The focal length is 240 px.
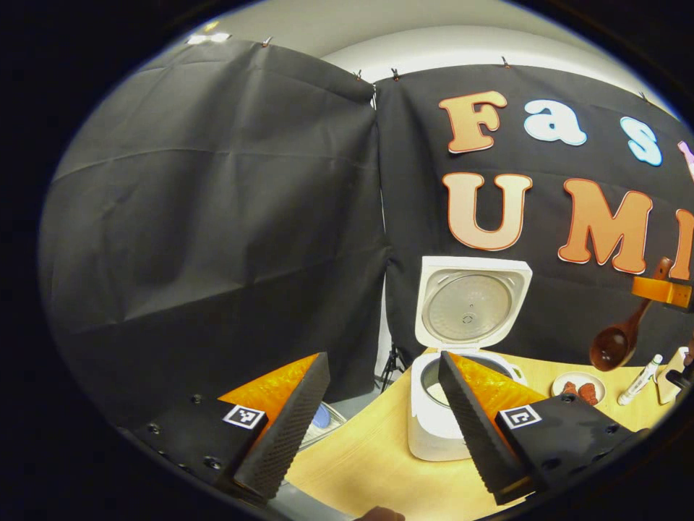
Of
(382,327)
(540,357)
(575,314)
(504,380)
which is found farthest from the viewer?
(382,327)

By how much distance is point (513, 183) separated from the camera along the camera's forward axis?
22.25 inches

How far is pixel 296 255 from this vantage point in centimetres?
69.6

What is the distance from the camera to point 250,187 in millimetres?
556

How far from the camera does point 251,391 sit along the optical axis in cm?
9.3

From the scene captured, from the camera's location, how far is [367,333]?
1.028 metres

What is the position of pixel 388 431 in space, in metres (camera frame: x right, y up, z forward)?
(0.072, -0.433, 0.375)

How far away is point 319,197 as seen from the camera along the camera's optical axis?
0.734 meters

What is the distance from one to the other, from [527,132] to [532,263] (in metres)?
0.516

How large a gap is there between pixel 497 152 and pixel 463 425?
2.821ft

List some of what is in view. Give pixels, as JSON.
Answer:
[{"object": "white marker pen", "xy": [638, 381]}, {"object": "light wooden tabletop", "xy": [367, 464]}]

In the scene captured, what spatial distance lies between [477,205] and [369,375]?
110.9 cm

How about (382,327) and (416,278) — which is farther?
(382,327)

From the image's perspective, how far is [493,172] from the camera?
61.9cm

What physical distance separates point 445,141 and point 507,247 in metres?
0.526

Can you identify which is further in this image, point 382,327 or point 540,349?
point 382,327

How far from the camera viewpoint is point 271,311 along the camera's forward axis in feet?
2.117

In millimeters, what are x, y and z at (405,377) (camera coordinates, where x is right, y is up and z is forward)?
(152, -377, 562)
